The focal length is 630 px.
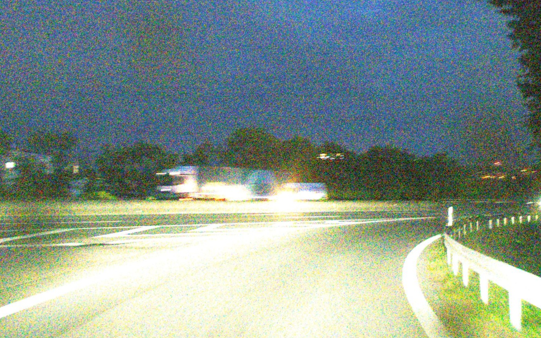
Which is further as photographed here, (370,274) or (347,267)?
(347,267)

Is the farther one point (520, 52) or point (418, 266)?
point (520, 52)

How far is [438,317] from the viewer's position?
26.6 feet

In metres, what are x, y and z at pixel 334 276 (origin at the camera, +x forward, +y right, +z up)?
(11.86, 1.21, -1.95)

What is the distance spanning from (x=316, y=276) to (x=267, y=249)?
16.0ft

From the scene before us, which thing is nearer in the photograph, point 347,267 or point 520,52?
point 347,267

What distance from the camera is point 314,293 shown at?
9846 millimetres

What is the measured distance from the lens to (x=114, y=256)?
13688mm

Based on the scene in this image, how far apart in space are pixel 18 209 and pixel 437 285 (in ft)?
92.5

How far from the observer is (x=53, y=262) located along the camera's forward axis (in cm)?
1232

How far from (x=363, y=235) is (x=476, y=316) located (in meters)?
15.4

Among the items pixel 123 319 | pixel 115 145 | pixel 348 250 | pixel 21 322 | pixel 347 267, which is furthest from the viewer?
pixel 115 145

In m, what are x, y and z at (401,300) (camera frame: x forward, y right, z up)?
(9.59, 2.00, -1.92)

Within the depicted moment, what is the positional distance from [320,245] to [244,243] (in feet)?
7.93

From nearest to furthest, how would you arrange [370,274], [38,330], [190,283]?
[38,330], [190,283], [370,274]

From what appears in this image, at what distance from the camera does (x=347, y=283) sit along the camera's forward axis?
36.5 ft

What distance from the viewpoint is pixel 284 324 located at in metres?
7.30

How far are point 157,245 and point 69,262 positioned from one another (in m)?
4.35

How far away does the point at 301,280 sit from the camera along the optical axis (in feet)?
36.8

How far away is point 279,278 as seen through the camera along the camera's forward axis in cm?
1133

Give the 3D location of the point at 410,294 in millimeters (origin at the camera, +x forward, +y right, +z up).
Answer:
(10174, 2282, -1946)

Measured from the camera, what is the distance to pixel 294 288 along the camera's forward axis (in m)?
10.1

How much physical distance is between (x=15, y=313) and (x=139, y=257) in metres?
6.39
